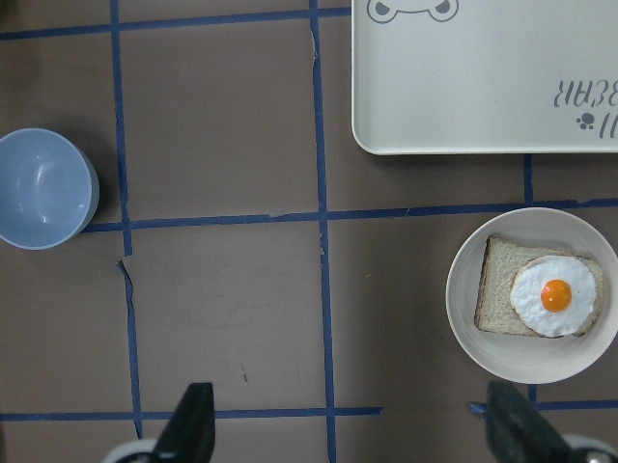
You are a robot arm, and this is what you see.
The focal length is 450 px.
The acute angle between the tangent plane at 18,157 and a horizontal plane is 52 deg.
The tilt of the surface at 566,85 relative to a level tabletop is 0 deg.
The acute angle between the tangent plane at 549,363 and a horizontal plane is 33 deg.
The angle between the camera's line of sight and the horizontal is 86 deg.
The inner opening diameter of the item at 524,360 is 0.194 metres.
